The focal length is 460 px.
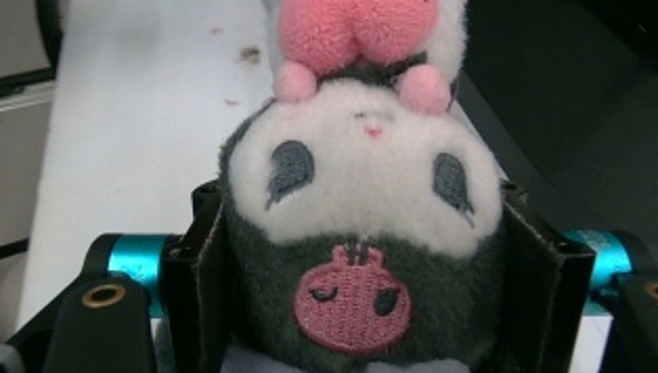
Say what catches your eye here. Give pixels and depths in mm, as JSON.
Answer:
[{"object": "plush toy", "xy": [365, 183], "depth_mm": 65}]

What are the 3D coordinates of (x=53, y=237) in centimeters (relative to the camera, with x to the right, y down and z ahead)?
(-18.0, 3.4, 28.6)

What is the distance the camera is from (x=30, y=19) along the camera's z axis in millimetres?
1624

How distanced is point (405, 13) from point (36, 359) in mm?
74

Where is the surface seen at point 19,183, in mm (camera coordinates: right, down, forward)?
(-837, -8, 1185)

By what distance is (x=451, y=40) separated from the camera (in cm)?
7.6

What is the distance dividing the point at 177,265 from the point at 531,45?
0.352 m

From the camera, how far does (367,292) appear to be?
0.208 feet

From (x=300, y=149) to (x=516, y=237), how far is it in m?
0.040

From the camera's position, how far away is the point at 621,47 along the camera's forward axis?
1.105 ft

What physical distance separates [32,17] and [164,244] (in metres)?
1.993

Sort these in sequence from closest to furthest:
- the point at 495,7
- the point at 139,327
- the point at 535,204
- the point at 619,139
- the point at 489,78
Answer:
the point at 139,327
the point at 535,204
the point at 619,139
the point at 489,78
the point at 495,7

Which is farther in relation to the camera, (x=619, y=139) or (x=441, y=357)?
(x=619, y=139)

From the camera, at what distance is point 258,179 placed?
6.6cm

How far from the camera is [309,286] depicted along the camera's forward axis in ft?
0.209

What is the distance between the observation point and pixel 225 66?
0.371 meters

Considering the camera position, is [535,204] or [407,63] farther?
[535,204]

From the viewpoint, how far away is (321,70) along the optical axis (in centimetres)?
7.3
